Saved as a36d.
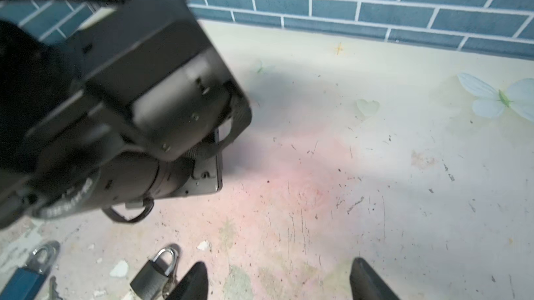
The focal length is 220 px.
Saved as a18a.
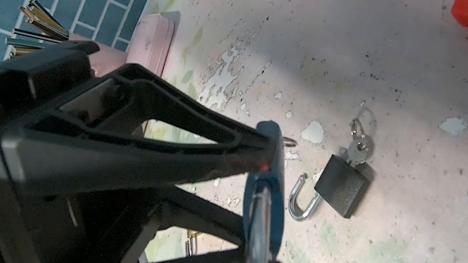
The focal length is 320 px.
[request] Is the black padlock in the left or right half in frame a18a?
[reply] right
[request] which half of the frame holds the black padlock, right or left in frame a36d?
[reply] left
